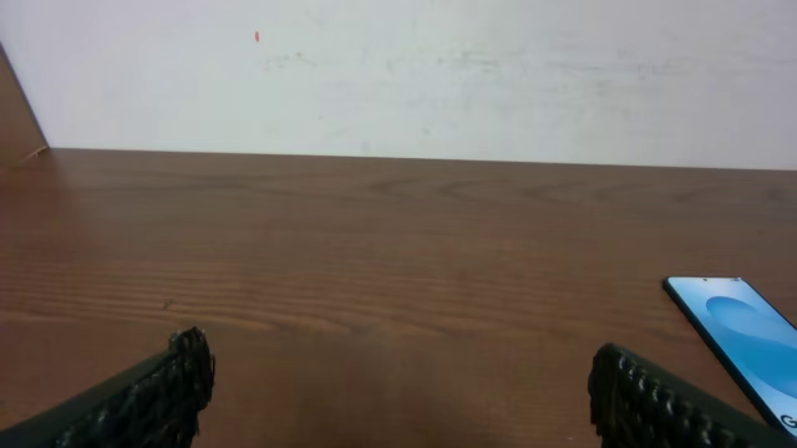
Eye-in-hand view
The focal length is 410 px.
How far ahead of the fingertips, in the direction they point, is the phone near x=749, y=335, in centimeters? Leave out the unit.
=> 17.4
What's the horizontal offset of the phone near x=749, y=335 from the tool tip in this view, in centimeters?
=> 27.3 right
